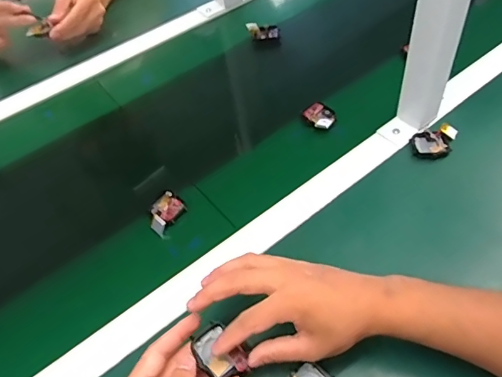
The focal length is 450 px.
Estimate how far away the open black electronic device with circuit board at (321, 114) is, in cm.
62.2
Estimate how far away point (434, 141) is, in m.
0.564
